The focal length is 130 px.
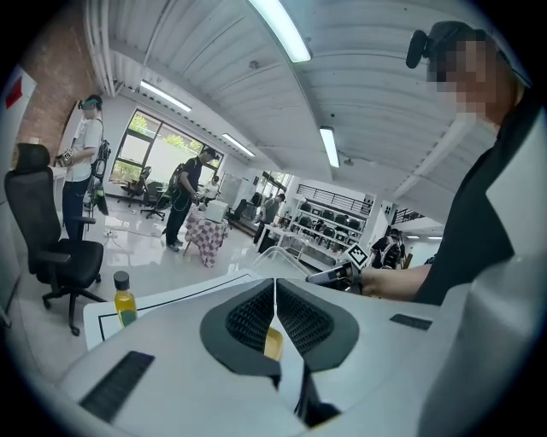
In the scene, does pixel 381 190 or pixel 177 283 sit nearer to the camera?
pixel 177 283

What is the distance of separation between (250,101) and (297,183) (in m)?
3.872

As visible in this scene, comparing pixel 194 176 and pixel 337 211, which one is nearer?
pixel 194 176

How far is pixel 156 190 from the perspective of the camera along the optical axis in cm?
269.2

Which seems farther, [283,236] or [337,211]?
[337,211]

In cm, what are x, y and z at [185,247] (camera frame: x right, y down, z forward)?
(-173.6, 60.4, 215.0)

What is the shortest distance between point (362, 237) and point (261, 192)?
13.727 ft

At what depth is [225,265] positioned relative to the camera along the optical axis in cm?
225.8

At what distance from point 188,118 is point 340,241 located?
20.387 feet

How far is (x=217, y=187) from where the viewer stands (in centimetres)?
393.0

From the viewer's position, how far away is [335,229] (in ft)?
12.188

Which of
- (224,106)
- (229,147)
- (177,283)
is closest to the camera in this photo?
(177,283)

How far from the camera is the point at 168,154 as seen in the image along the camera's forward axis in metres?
3.479

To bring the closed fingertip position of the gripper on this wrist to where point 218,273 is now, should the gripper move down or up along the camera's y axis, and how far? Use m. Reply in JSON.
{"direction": "down", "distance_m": 0.891}

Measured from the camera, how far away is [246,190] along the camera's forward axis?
5.600m

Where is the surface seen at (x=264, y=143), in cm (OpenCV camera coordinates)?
(-35.1, -228.8, 374.0)

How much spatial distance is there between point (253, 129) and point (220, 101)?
1.130 m

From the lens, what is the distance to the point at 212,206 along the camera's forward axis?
1815mm

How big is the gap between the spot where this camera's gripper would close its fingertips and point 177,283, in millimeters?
1944

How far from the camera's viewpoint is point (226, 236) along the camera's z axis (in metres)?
2.265

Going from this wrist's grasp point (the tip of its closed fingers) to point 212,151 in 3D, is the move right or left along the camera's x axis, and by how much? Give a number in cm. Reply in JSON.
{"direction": "left", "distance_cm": 106.2}

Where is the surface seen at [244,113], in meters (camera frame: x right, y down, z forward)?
(-0.706, -2.357, 2.467)

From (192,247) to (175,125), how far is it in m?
4.217

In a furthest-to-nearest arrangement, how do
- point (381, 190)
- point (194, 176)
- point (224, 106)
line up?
1. point (381, 190)
2. point (224, 106)
3. point (194, 176)

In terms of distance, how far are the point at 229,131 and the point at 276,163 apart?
2000mm

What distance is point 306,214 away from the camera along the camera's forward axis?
416.2 centimetres

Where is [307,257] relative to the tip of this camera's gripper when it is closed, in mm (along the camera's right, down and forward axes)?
(1022, 1286, 3954)
